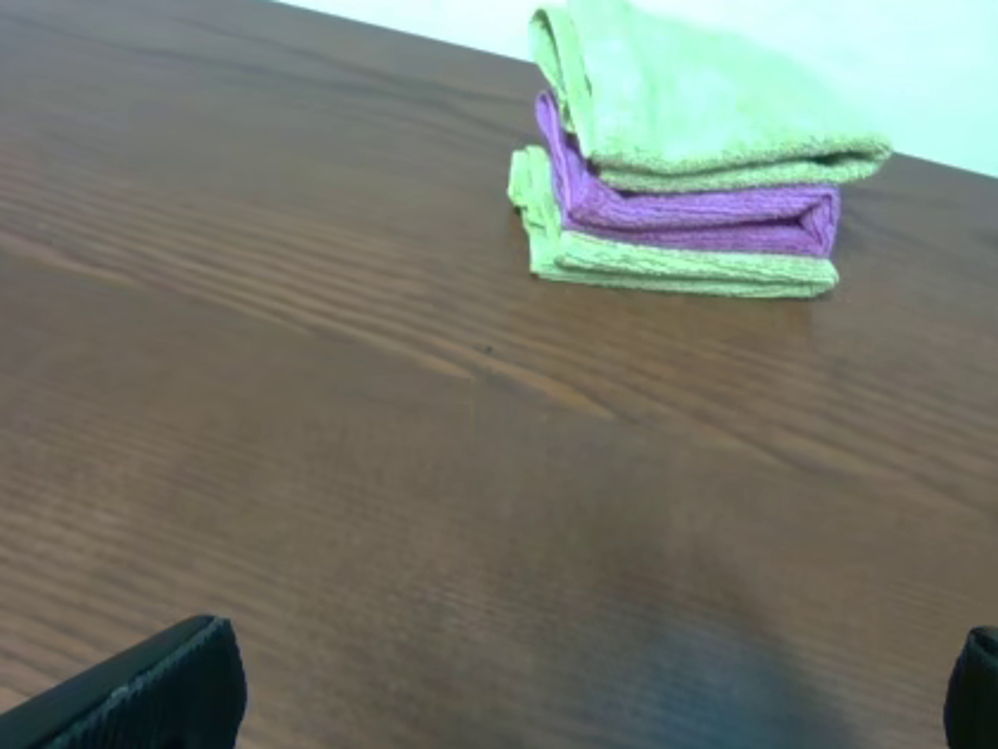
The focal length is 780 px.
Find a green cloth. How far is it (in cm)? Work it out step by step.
Location: (697, 115)
Opposite edges: (535, 61), (862, 178)
Span in the image = sqrt((862 - 535)**2 + (178 - 61)**2) = 347 px
Real span ~ 16.6 cm
Distance = focal length * real span / span in the image = 780 * 16.6 / 347 = 37.3 cm
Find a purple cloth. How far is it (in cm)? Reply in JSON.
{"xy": [778, 219], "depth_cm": 37.7}
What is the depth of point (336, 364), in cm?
32.4
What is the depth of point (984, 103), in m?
0.55
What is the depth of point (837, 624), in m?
0.27
